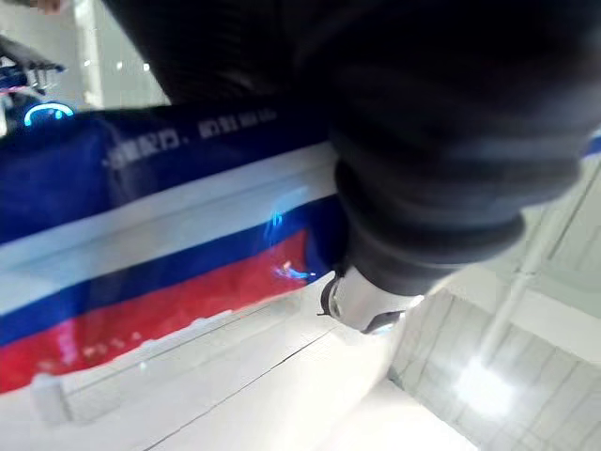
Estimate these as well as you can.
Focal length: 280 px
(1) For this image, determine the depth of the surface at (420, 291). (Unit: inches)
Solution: Approximately 3.4 in.
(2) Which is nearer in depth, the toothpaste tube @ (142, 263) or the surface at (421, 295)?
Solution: The toothpaste tube @ (142, 263).
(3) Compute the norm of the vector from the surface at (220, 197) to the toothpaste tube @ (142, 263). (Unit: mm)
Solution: Approximately 20 mm.
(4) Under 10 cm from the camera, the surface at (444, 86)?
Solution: Yes.
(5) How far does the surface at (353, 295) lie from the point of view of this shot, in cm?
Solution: Approximately 9.2 cm.
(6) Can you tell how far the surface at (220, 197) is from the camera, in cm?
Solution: Approximately 5.6 cm.
